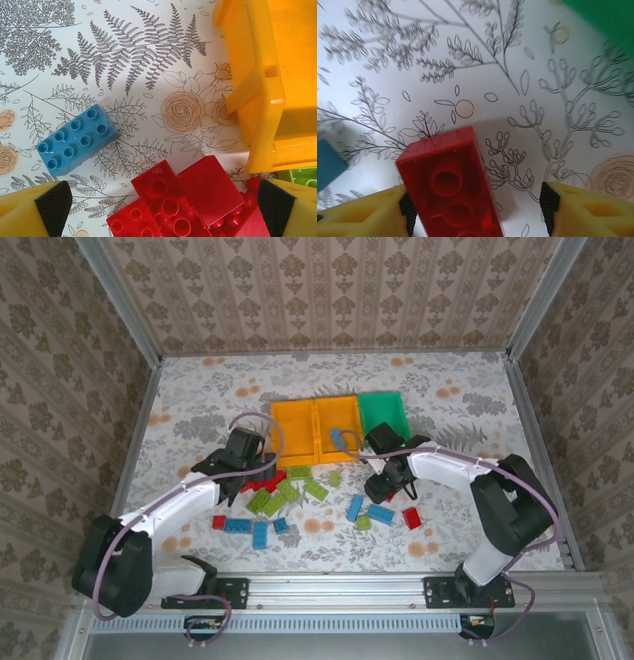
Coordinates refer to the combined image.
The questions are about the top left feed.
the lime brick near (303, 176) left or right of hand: right
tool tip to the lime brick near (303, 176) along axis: 4.4 cm
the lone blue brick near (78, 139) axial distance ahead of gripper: 6.8 cm
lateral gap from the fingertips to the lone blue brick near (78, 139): left 7.0 cm
